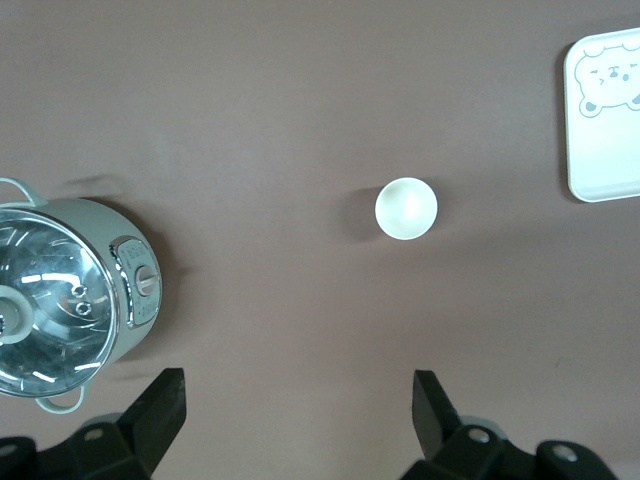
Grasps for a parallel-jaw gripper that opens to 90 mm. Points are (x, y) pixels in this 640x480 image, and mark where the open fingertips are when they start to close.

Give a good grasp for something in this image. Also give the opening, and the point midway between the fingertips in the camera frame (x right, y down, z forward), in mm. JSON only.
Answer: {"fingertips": [[387, 236], [415, 176]], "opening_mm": 90, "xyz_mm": [106, -51, 528]}

